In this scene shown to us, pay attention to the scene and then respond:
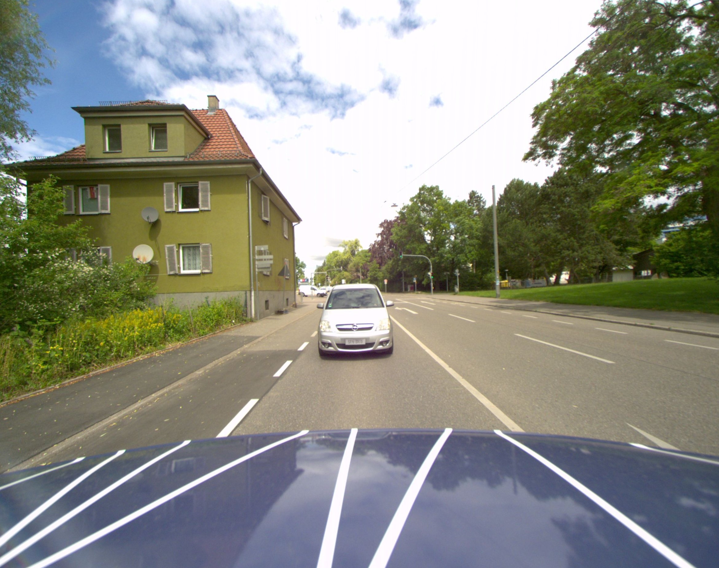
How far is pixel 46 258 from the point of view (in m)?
5.54

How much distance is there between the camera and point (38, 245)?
5.50 m

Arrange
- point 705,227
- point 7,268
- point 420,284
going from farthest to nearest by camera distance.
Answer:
point 420,284
point 705,227
point 7,268

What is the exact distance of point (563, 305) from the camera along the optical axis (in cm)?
1714

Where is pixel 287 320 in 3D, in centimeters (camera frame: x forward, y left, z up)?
(1417, 371, -186)

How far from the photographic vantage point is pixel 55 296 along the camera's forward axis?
5294mm

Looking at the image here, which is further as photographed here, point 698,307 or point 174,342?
point 698,307

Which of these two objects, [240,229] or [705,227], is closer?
[240,229]

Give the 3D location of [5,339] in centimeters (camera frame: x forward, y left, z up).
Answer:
(496, 647, -101)

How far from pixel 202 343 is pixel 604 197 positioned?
17.3 m

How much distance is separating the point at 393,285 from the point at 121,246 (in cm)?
5463

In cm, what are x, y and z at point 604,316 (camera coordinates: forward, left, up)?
(1184, -1028, -137)

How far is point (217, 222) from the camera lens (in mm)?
12154

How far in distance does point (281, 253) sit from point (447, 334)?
12.1 meters

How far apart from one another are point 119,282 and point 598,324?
55.9 ft

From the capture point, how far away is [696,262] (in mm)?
11883

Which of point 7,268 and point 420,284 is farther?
point 420,284

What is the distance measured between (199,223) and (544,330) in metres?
14.2

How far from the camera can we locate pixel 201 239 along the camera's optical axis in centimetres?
1211

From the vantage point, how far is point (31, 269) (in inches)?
213

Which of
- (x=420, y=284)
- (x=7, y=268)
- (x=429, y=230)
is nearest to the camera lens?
(x=7, y=268)

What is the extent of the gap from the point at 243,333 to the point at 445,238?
39297mm

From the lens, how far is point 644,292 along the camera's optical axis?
18.3m
